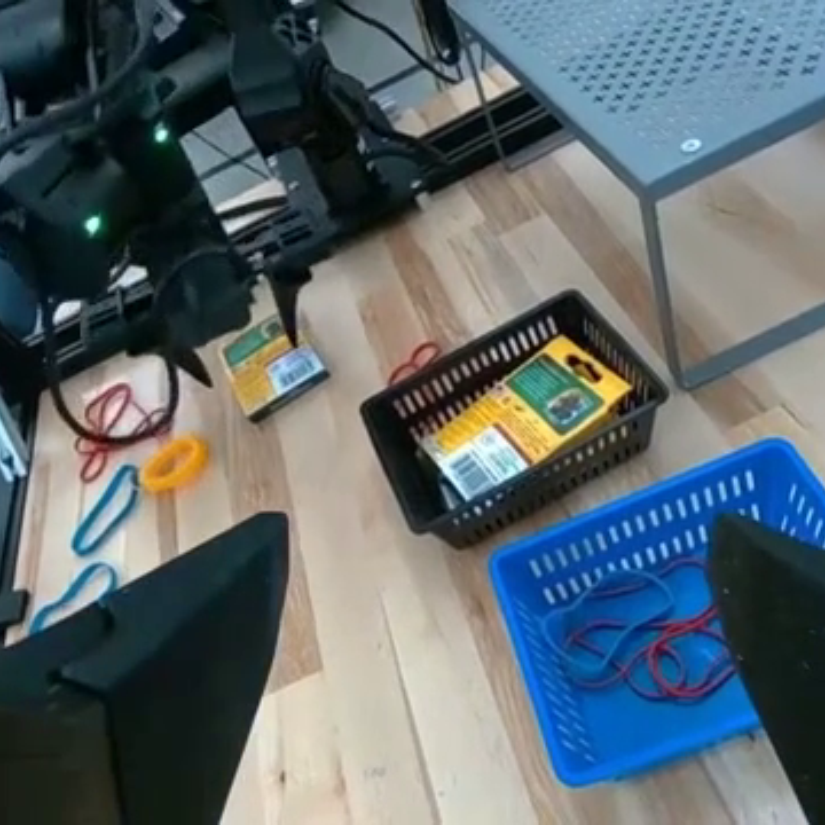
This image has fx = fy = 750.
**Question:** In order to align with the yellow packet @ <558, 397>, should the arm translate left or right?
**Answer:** right

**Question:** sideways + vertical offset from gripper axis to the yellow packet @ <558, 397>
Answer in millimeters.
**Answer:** right: 65 millimeters / down: 90 millimeters

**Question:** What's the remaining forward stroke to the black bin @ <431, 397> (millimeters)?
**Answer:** 352 millimeters

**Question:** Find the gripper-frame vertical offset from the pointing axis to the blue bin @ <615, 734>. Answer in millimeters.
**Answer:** down: 202 millimeters

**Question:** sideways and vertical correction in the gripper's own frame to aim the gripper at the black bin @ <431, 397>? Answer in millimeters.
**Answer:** left: 10 millimeters / down: 100 millimeters

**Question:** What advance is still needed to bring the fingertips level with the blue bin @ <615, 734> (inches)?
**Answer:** 6.8 inches

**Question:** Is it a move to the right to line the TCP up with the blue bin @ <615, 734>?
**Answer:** yes

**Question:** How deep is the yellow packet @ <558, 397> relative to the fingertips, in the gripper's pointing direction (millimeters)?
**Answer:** 322 millimeters

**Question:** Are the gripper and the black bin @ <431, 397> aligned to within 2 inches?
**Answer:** no

